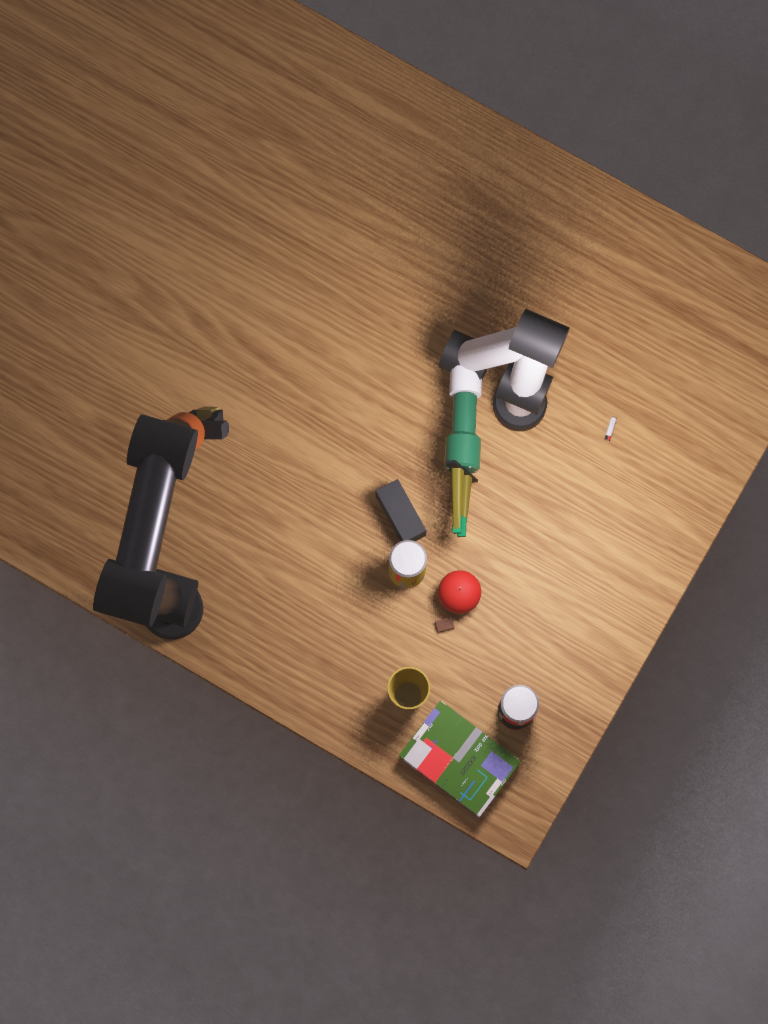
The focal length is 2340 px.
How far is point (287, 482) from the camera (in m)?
4.214
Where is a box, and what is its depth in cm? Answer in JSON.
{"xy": [400, 512], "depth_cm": 414.9}
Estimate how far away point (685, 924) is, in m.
4.731
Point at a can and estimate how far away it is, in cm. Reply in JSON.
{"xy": [407, 564], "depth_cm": 406.1}
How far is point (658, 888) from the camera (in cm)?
474.5
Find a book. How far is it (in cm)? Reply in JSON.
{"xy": [459, 758], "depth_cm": 408.1}
